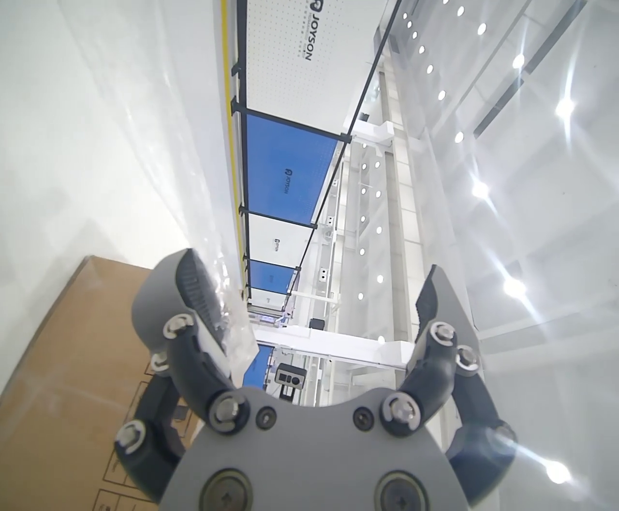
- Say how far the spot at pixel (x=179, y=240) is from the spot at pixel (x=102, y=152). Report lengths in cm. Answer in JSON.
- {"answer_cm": 21.5}
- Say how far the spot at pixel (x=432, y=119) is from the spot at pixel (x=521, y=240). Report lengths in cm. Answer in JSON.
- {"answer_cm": 337.7}
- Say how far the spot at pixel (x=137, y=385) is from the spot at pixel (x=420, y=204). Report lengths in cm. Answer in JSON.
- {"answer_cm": 663.1}
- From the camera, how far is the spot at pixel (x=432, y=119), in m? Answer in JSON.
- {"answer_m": 5.317}
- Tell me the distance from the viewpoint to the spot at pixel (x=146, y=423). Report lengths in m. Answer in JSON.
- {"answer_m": 0.065}
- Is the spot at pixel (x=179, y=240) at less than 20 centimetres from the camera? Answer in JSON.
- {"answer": false}
